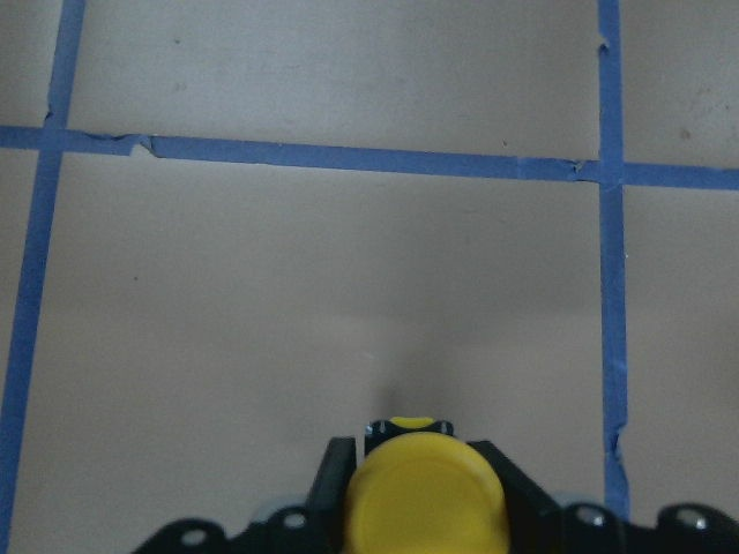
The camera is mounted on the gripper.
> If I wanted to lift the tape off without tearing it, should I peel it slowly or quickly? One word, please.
Slowly
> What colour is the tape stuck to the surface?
The tape is blue.
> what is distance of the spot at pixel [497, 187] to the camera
Roughly 23.0cm.
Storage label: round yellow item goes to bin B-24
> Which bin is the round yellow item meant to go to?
Bin B-24
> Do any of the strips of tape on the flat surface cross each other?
Yes, they do
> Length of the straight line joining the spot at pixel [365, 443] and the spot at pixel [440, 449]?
Roughly 2.6cm.
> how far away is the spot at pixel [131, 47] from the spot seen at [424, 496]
Roughly 22.5cm.
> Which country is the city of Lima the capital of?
Peru
